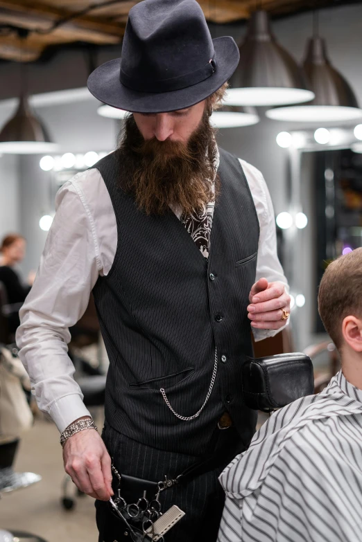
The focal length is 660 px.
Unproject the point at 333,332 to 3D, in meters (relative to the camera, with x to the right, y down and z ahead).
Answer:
(0.31, 0.13, 1.36)

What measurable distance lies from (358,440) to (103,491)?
510mm

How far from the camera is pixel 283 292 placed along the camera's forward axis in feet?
4.89

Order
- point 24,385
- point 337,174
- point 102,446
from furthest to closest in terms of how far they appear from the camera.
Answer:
point 337,174
point 24,385
point 102,446

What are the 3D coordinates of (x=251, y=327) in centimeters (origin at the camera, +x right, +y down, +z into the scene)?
(17, 14, 159)

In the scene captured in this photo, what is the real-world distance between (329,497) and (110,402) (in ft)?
1.86

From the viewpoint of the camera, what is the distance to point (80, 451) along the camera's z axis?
1.32m

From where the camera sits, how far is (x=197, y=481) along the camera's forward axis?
1.49 metres

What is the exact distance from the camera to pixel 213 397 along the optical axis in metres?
1.48

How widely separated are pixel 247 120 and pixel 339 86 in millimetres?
707

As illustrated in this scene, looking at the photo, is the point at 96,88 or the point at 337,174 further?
the point at 337,174

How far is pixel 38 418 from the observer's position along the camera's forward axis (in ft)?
18.1

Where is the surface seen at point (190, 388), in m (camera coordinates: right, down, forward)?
(0.02, 0.26, 1.45)

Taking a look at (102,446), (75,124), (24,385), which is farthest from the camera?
(75,124)

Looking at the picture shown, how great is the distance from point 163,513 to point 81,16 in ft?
15.6

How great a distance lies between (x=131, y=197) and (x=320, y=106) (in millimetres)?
2514

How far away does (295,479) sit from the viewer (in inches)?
48.1

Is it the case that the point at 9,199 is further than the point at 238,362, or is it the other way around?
the point at 9,199

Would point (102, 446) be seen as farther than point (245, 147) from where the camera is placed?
No

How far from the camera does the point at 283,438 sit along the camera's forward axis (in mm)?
1288

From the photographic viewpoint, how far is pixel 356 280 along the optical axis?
1.27 m

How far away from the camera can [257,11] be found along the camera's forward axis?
3531 millimetres

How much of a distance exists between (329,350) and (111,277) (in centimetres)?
320
